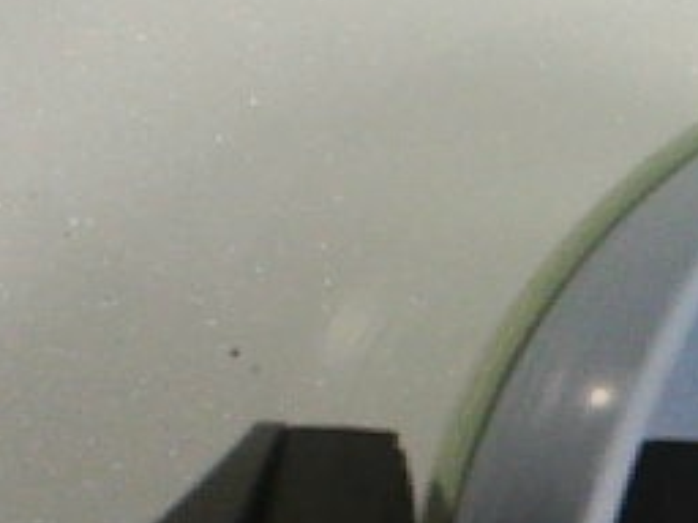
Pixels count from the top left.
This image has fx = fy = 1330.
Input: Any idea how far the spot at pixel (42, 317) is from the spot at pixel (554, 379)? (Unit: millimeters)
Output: 87 mm
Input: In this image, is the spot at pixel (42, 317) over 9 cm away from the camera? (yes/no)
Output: yes
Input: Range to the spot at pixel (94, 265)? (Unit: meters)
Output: 0.187 m
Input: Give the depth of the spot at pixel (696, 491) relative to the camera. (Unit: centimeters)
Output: 10.2 cm
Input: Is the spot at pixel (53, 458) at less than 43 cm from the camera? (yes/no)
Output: yes
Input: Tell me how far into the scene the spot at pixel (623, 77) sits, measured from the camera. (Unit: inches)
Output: 7.8 in
